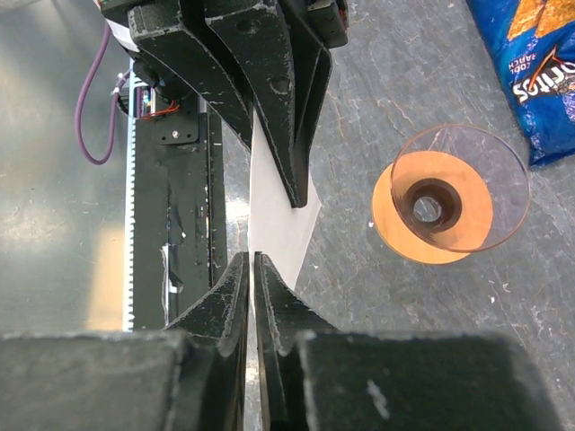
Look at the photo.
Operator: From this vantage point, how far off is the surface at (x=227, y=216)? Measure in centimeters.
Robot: 56.8cm
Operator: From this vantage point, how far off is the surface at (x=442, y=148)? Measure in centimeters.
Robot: 41.2cm
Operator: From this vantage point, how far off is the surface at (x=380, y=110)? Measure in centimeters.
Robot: 59.5cm
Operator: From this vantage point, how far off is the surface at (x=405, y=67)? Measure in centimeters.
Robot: 60.9cm
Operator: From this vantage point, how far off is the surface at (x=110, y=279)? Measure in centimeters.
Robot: 55.1cm
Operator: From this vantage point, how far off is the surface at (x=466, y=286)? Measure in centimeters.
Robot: 53.6cm
